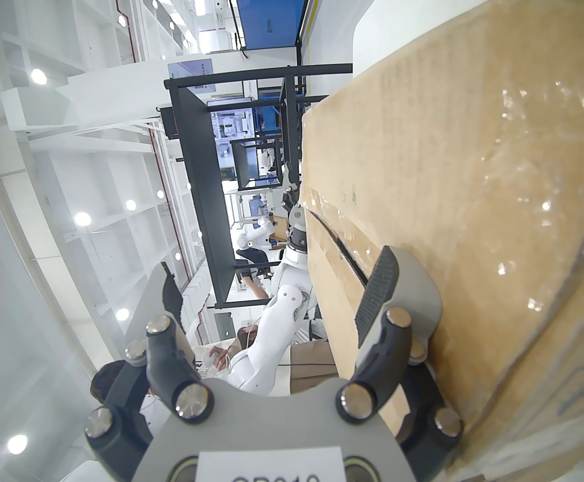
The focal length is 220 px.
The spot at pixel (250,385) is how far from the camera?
around 41 centimeters
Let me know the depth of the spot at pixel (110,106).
around 311 centimeters
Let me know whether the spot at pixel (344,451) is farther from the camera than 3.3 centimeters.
yes
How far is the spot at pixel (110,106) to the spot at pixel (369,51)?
around 419 centimeters
